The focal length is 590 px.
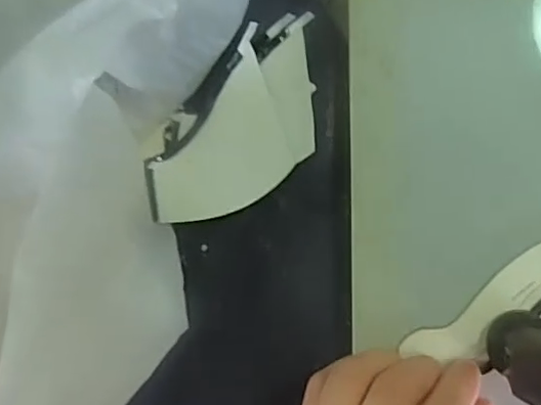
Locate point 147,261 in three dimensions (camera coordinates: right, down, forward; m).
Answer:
(-0.056, 0.026, 0.294)

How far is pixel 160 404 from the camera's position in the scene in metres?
0.32

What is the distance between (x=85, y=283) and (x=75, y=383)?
3.8 cm

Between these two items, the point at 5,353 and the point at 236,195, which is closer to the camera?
the point at 5,353

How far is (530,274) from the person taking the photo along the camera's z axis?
0.902ft

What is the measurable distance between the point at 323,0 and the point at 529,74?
115 millimetres

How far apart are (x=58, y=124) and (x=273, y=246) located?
12.0cm

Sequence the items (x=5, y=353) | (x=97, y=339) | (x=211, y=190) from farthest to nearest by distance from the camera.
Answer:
(x=211, y=190)
(x=97, y=339)
(x=5, y=353)

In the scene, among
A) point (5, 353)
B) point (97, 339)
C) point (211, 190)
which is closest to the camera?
point (5, 353)

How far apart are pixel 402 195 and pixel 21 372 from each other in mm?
175

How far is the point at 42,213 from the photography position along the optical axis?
0.24 metres

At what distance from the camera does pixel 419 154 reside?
0.29 meters

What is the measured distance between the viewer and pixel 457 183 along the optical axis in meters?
0.29

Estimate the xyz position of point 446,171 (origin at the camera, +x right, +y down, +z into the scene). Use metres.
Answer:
(0.089, -0.016, 0.287)

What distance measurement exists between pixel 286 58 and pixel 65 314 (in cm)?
15.5

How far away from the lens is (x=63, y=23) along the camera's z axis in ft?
0.77

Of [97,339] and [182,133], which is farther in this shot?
[182,133]

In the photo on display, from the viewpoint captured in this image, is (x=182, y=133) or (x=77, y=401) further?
(x=182, y=133)

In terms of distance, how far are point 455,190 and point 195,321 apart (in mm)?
149

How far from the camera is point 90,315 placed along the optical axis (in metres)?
0.27

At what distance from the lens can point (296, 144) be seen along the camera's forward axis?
1.008ft

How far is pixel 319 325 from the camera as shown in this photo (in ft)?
1.01

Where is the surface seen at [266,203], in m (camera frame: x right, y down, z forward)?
(0.000, -0.001, 0.311)
